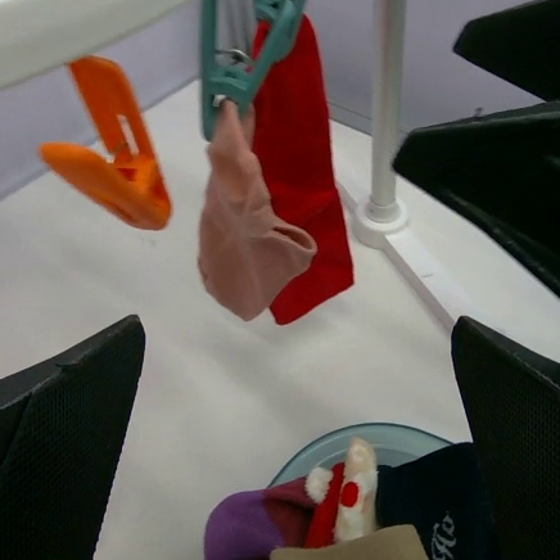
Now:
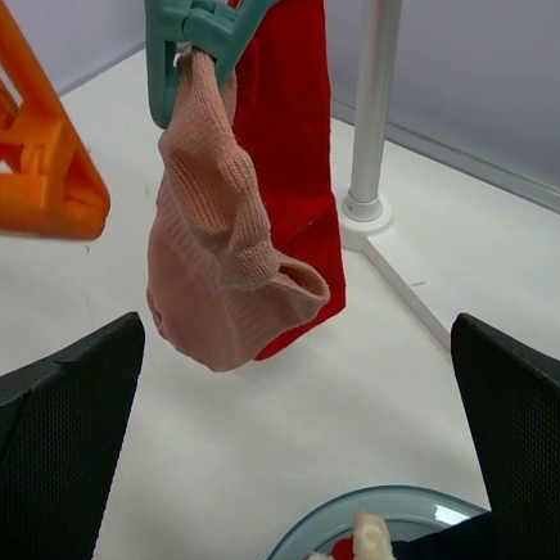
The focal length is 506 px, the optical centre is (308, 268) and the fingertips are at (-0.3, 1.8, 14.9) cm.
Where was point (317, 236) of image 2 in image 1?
[327, 224]
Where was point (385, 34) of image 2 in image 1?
[390, 66]
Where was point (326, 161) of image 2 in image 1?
[329, 163]
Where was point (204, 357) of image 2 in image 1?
[238, 308]
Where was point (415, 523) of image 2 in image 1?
[400, 453]
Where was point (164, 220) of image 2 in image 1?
[210, 203]
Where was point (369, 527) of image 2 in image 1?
[358, 447]
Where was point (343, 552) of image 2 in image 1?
[340, 467]
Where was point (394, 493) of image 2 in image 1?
[384, 429]
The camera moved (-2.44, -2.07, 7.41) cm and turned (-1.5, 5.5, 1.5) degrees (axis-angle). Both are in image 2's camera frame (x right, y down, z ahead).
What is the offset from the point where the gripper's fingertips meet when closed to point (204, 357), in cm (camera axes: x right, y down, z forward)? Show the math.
Same point in image 1: (238, 308)
Lens distortion: small
Without the rotation = (238, 308) rotated by (1.5, -5.5, -1.5) degrees = (189, 298)
Disparity in y = 298 − 357 = -59 px
Pixels from centre = 298 − 268 = 30 px
Depth = (focal length × move down − pixels from centre × move ahead) / disparity = (506 × (-2.07) − 30 × 7.41) / (-59) = (-1047.42 − 222.3) / (-59) = -1269.72 / (-59) = 21.5 cm
Right of the camera = (x − centre x) × depth / focal length = (204 − 308) × 21.5 / 506 = -4.4 cm
Down from the camera = (y − centre y) × depth / focal length = (357 − 268) × 21.5 / 506 = 3.8 cm
From the fingertips = (right, down, depth) − fingertips = (-4.4, 3.8, 21.5) − (-0.3, 1.8, 14.9) = (-4.1, 2.0, 6.6) cm
Between the fingers? no
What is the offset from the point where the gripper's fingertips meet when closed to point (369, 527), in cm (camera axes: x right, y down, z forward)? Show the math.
Same point in image 1: (358, 447)
Lens distortion: small
Without the rotation = (358, 447) rotated by (1.5, -5.5, -1.5) degrees = (313, 431)
Disparity in y = 431 − 527 = -96 px
Pixels from centre = 431 − 268 = 163 px
Depth = (focal length × move down − pixels from centre × move ahead) / disparity = (506 × (-2.07) − 163 × 7.41) / (-96) = (-1047.42 − 1207.83) / (-96) = -2255.25 / (-96) = 23.5 cm
Right of the camera = (x − centre x) × depth / focal length = (369 − 308) × 23.5 / 506 = 2.8 cm
Down from the camera = (y − centre y) × depth / focal length = (527 − 268) × 23.5 / 506 = 12.0 cm
From the fingertips = (right, down, depth) − fingertips = (2.8, 12.0, 23.5) − (-0.3, 1.8, 14.9) = (3.1, 10.2, 8.6) cm
Between the fingers? no
